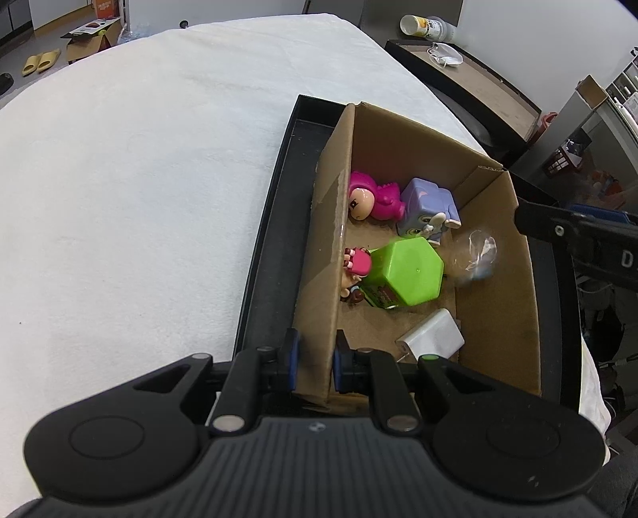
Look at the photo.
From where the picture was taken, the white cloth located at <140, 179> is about 23.9 cm away.
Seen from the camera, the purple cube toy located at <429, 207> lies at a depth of 23.2 cm.
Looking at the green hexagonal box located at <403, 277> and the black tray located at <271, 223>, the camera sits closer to the green hexagonal box.
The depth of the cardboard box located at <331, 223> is 15.9 cm.
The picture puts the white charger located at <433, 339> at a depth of 21.2 cm.
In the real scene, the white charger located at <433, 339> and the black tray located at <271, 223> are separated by 16.3 cm, point to point.
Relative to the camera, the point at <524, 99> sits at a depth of 61.2 cm.
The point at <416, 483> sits 4.1 cm from the camera.
